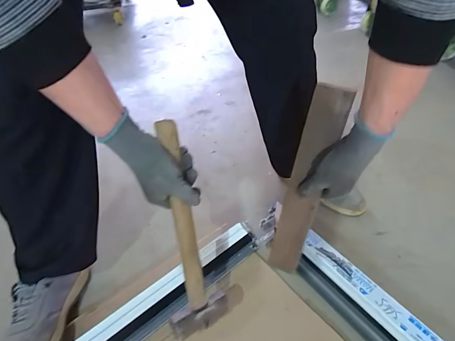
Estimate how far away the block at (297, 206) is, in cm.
53.2
